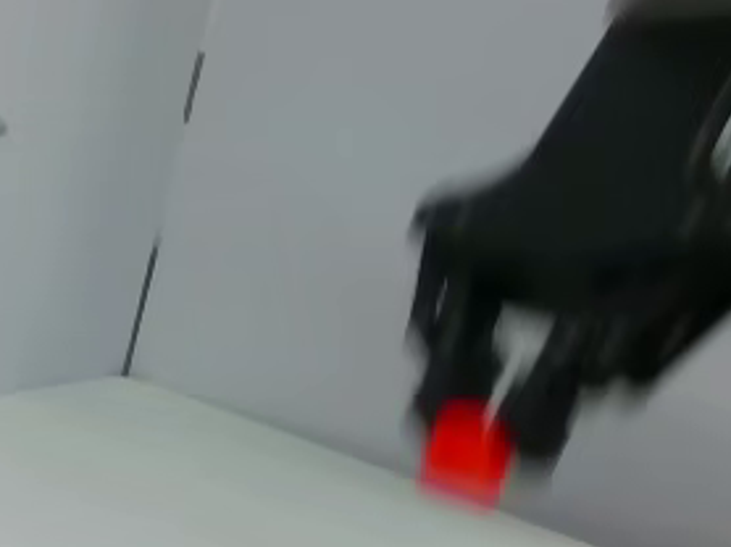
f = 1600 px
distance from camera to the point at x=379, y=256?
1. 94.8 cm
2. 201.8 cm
1.

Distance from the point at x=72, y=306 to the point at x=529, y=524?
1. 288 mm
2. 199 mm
1.

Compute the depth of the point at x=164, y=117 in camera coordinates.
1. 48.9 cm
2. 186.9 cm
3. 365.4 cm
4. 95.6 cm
4.

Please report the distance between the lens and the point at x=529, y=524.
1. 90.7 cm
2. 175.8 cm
1.

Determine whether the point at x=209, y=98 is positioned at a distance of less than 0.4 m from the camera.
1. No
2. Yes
1.

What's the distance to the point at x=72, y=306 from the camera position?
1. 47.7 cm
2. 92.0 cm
2.

